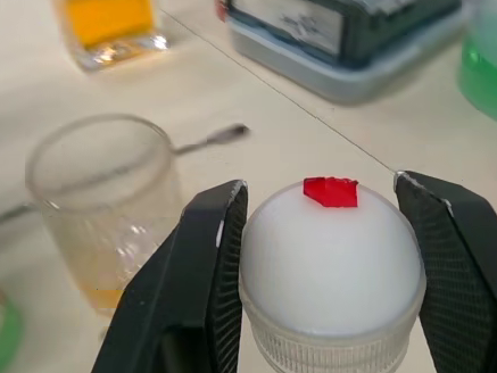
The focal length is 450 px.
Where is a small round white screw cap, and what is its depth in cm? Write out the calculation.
Position in the image: (333, 271)
Edge pixels: (240, 285), (425, 285)
Span in the image = 425 - 240 = 185 px
True span ≈ 3.4 cm
Depth = focal length × true span / span in the image = 450 × 3.4 / 185 = 8.3 cm
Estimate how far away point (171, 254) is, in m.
0.069
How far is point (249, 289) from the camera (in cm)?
8.2
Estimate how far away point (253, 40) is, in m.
0.434
